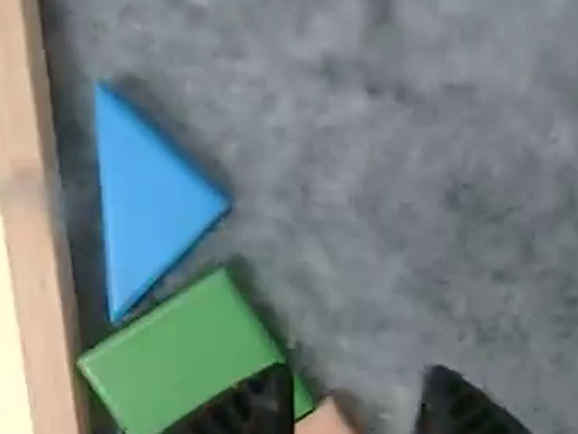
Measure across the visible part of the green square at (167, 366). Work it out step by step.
Actual size ≈ 3.5 cm
Opposite edges: (106, 406), (253, 313)
Apparent size = √((253 − 106)² + (406 − 313)²) = 174 px
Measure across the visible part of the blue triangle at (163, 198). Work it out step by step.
Actual size ≈ 2.4 cm
Opposite edges: (100, 203), (226, 194)
Apparent size = √((226 − 100)² + (203 − 194)²) = 126 px
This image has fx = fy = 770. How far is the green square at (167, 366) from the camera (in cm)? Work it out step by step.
Depth = focal length × actual size ÷ apparent size = 770 × 3.5 ÷ 174 = 15.5 cm
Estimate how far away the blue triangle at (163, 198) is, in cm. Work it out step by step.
Depth = focal length × actual size ÷ apparent size = 770 × 2.4 ÷ 126 = 14.7 cm
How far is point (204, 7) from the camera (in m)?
0.15
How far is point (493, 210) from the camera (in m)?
0.16
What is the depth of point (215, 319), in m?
0.15
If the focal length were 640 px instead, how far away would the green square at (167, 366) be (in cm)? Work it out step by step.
Depth = focal length × actual size ÷ apparent size = 640 × 3.5 ÷ 174 = 12.9 cm
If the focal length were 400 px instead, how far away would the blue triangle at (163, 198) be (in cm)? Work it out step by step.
Depth = focal length × actual size ÷ apparent size = 400 × 2.4 ÷ 126 = 7.6 cm
